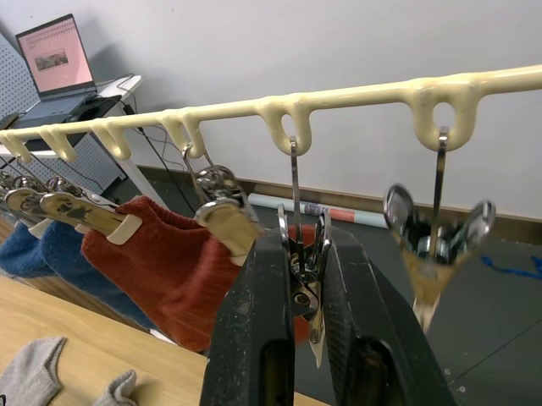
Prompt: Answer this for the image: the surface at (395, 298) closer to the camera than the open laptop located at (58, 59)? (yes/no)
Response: Yes

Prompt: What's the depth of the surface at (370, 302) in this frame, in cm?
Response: 6.5 centimetres

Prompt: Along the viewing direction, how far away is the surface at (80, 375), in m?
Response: 0.357 metres

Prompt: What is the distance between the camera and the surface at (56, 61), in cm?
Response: 118.5 centimetres

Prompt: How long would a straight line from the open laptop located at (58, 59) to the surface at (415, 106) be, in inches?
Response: 56.5 inches

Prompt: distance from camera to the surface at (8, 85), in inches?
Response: 55.1 inches

